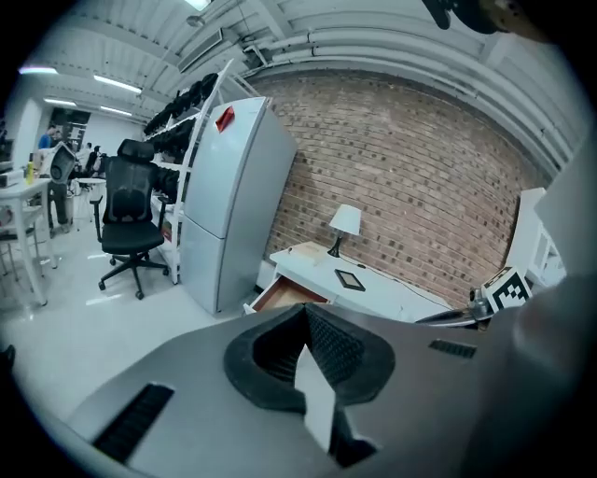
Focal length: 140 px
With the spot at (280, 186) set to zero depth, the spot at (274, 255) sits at -17.5in.
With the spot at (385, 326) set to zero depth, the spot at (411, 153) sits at 30.1in.
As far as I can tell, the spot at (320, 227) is 45.7in from the camera.
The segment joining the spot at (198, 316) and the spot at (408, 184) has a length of 74.3in.
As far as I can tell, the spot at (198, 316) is 33.7in from the camera.
